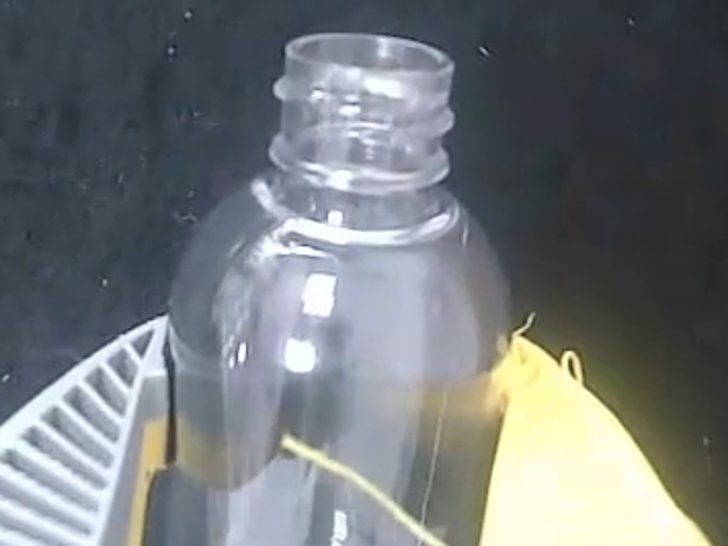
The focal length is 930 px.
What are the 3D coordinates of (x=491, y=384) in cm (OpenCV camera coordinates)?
(1.5, 1.3, 11.3)

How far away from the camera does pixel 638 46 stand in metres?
0.17

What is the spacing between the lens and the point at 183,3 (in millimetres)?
160

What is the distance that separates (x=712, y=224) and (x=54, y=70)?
0.390 feet

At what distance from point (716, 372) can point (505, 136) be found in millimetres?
55

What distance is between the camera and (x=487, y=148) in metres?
0.17

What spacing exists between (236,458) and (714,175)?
105mm

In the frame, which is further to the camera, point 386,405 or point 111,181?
point 111,181

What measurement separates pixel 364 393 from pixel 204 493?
2.6 centimetres

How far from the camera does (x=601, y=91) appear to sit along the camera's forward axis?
168 mm

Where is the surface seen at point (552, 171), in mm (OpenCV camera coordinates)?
(33, -18, 167)

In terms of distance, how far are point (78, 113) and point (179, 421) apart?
0.223ft

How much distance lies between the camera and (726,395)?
170mm

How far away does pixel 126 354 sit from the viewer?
12.2 centimetres

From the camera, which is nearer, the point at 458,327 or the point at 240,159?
the point at 458,327

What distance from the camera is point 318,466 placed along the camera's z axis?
108 millimetres

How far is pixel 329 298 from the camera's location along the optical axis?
10.7 cm

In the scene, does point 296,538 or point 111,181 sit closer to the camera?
point 296,538

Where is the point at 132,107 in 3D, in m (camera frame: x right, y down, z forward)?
(-0.040, -0.029, 0.159)

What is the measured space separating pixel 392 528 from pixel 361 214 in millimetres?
37

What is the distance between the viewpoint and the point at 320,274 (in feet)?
0.35
